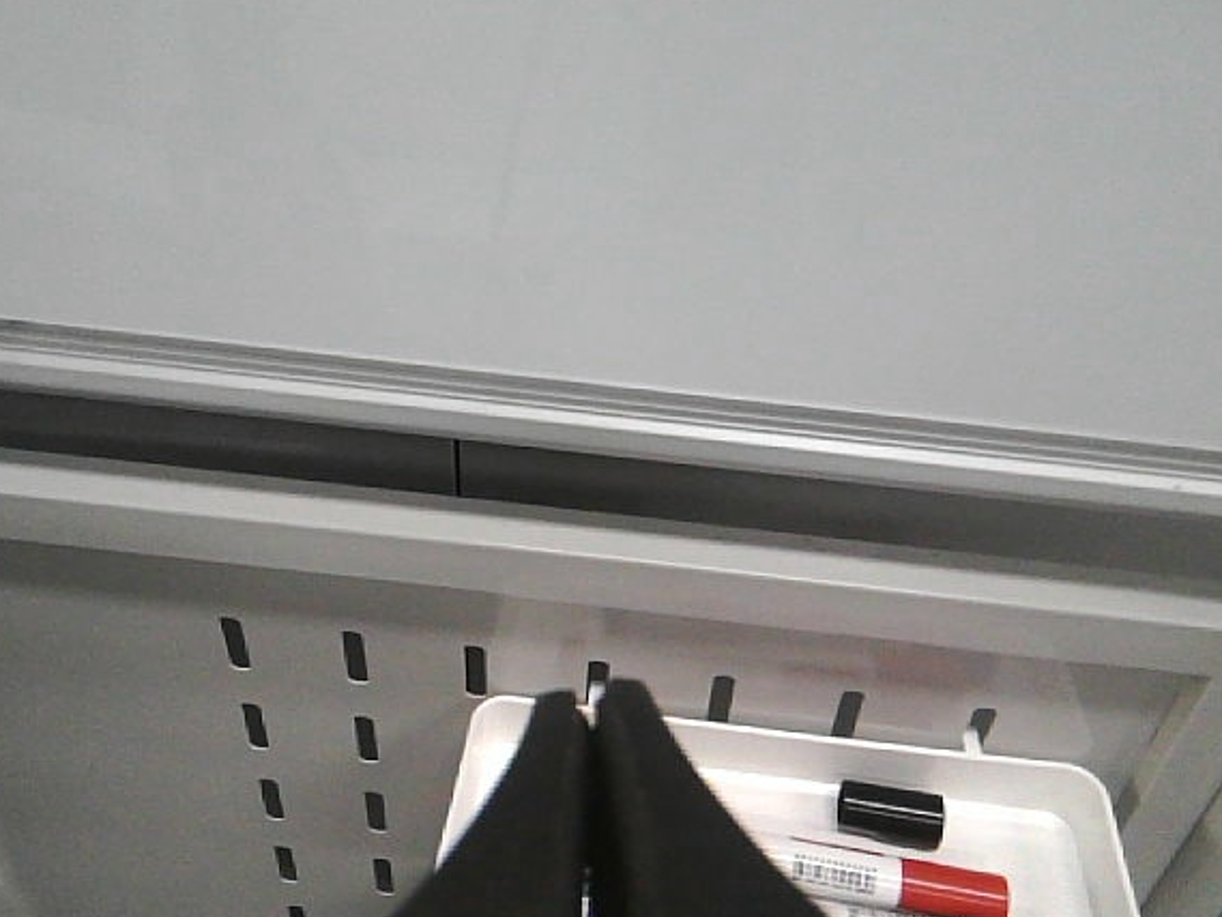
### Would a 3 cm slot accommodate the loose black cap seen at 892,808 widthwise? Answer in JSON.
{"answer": true}

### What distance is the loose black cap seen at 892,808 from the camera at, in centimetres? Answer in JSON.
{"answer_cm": 34.2}

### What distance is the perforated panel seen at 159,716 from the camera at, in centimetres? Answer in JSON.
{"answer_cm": 38.1}

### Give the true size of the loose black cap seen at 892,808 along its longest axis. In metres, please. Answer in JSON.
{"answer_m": 0.034}

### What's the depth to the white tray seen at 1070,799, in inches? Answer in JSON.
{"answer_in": 13.5}

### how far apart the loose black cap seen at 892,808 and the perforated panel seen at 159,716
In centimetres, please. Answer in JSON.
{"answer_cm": 25.7}

